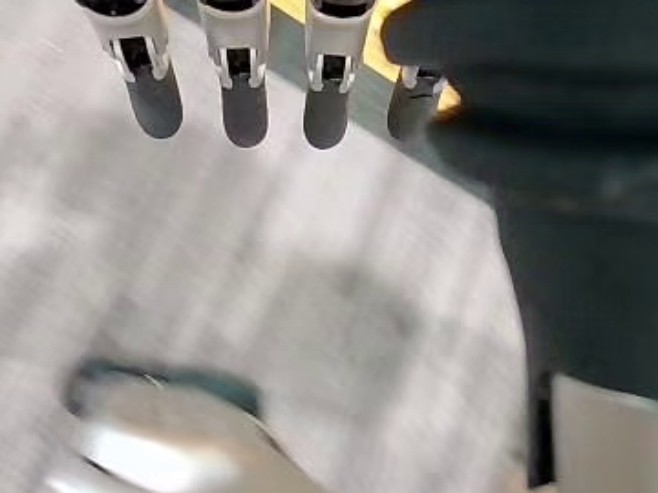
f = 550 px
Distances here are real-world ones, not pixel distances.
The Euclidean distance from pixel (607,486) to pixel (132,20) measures 13 centimeters.
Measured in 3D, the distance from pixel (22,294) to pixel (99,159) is 14 centimeters.
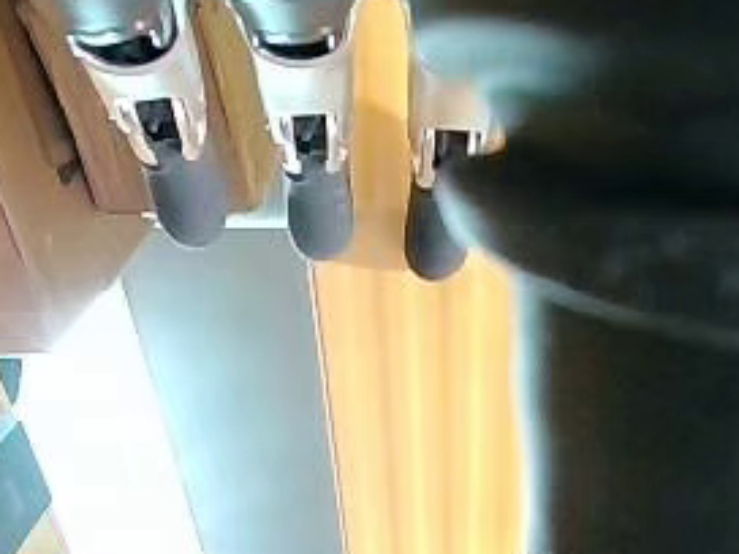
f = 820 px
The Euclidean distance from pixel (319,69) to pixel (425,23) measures 8 centimeters.
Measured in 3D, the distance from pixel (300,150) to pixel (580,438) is 11 centimeters.
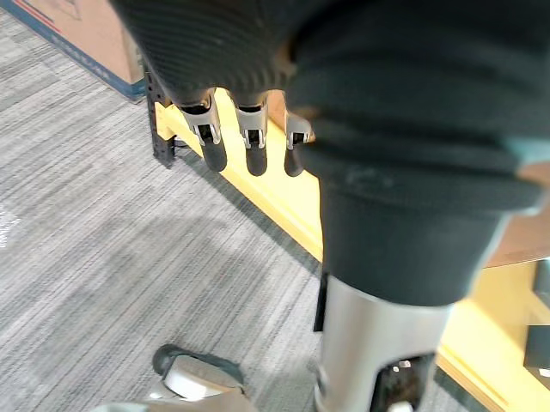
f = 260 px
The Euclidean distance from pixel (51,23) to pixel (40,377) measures 79 centimeters.
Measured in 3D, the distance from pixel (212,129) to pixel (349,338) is 12 centimeters.
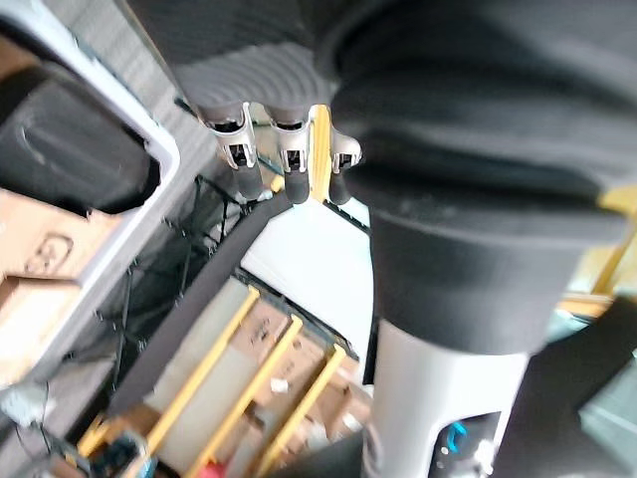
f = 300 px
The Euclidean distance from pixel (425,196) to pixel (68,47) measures 44 centimeters.
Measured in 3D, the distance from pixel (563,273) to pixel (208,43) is 10 centimeters.
